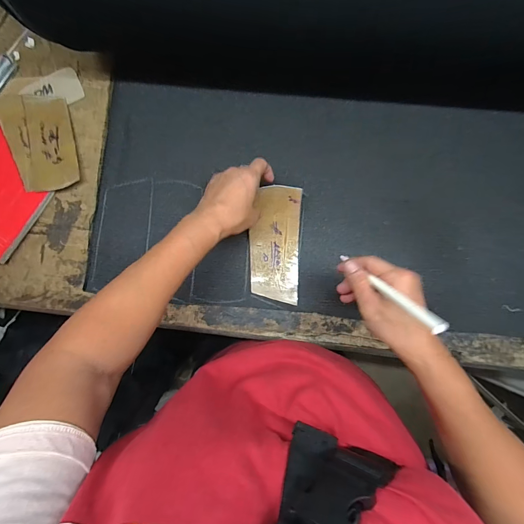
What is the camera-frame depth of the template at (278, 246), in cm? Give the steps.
Edge pixels: (276, 185), (272, 300)
True span across the line of sight ≈ 16.5 cm
Apparent span = √((276 - 272)² + (300 - 185)²) = 115 px
Focal length ≈ 310 px
Depth = focal length × true span / apparent span = 310 × 16.5 / 115 = 44.5 cm
